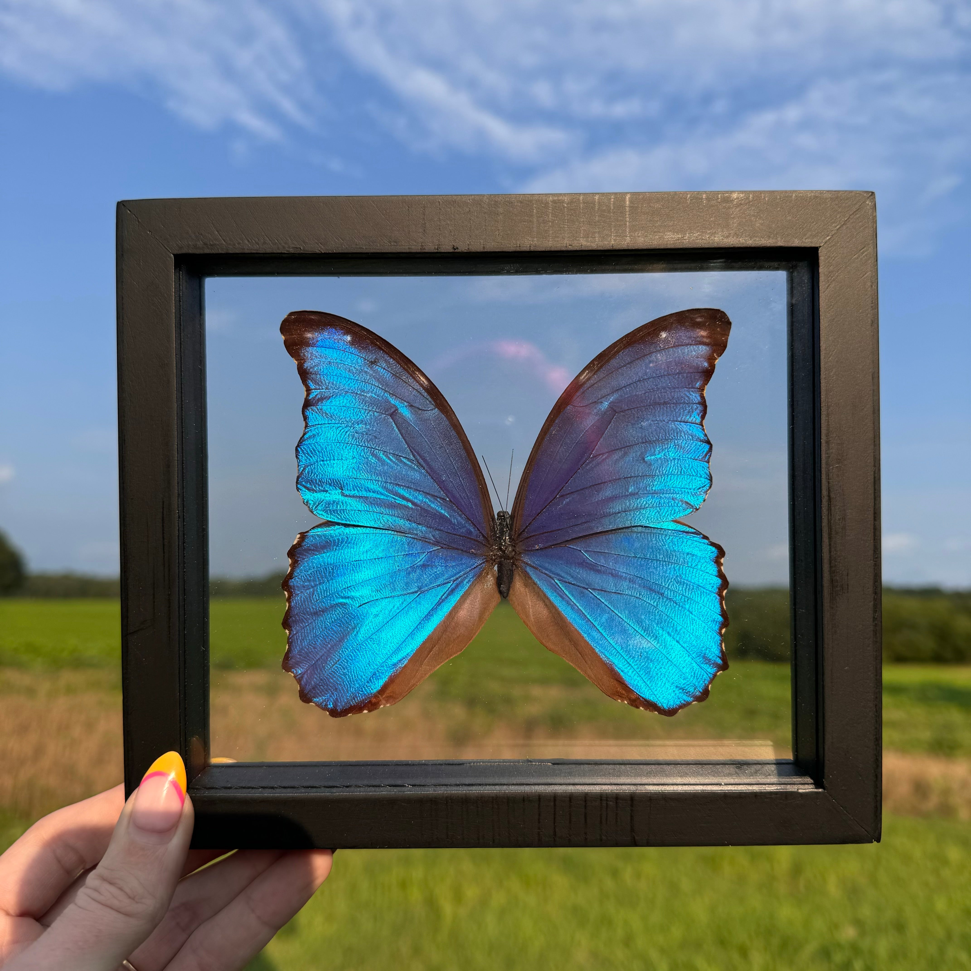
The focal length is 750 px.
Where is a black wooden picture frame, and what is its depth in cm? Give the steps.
Position in the image: (508, 785)
Opposite edges: (123, 459), (875, 576)
Size in pixels = sqrt((875 - 123)^2 + (576 - 459)^2) = 761 px
Real size ≈ 20.0 cm
Depth = focal length * real size / size in pixels = 750 * 20.0 / 761 = 19.7 cm
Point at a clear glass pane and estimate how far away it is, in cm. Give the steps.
Position in the image: (502, 422)
Opposite edges: (211, 510), (784, 515)
Size in pixels = sqrt((784 - 211)^2 + (515 - 510)^2) = 573 px
Real size ≈ 15.7 cm
Depth = focal length * real size / size in pixels = 750 * 15.7 / 573 = 20.5 cm
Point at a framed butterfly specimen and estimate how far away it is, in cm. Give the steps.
Position in the image: (525, 548)
Opposite edges: (123, 484), (875, 548)
Size in pixels = sqrt((875 - 123)^2 + (548 - 484)^2) = 755 px
Real size ≈ 20.2 cm
Depth = focal length * real size / size in pixels = 750 * 20.2 / 755 = 20.1 cm
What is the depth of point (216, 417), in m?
0.209
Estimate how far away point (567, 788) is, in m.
0.198
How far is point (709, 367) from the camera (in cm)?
20.3
